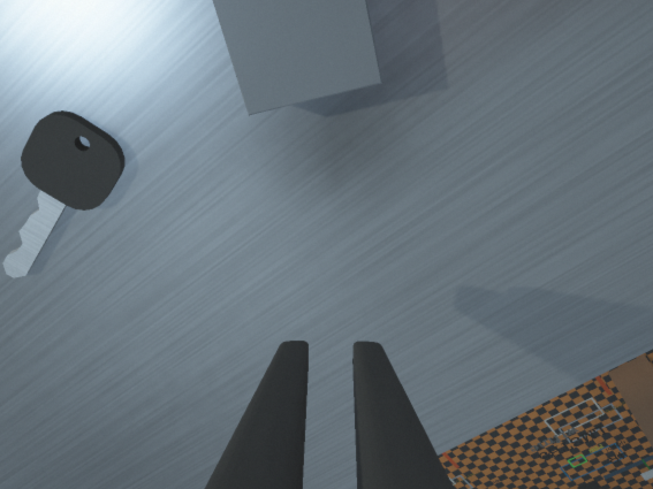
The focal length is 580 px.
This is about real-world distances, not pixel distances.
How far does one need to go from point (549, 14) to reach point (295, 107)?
65 mm

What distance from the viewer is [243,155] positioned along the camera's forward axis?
15.6 centimetres

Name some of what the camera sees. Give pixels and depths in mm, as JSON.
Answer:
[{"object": "key", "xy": [63, 178], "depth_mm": 156}]

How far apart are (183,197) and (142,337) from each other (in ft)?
0.177

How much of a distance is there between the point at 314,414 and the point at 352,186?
0.286 ft

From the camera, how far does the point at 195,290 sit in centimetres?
17.7

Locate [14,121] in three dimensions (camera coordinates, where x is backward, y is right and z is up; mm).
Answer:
(-152, -83, 33)

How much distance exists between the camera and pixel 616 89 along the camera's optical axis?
0.477 ft

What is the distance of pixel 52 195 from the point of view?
0.158 m

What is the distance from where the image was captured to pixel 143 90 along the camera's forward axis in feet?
0.484

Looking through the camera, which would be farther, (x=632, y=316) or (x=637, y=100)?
(x=632, y=316)

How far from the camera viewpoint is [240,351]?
0.618 feet

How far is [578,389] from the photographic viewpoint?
115.2cm

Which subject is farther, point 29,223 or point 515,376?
point 515,376

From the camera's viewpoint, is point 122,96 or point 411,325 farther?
point 411,325

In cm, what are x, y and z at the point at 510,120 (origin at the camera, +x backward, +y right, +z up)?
(-15.0, 4.7, 3.2)

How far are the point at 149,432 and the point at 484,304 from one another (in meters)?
0.127

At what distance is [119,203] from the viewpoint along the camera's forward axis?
0.163m
